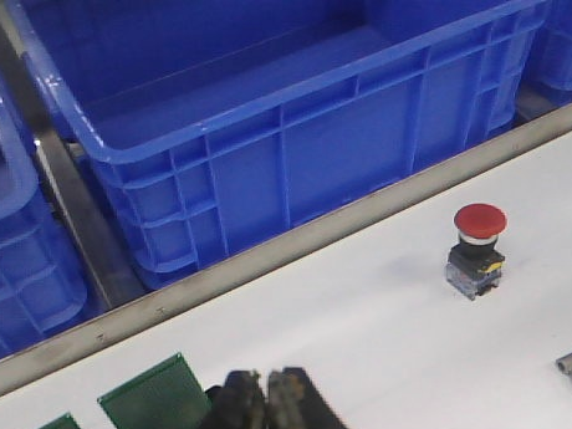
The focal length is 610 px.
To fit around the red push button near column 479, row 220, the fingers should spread 39 mm.
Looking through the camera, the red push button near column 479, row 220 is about 481 mm away.
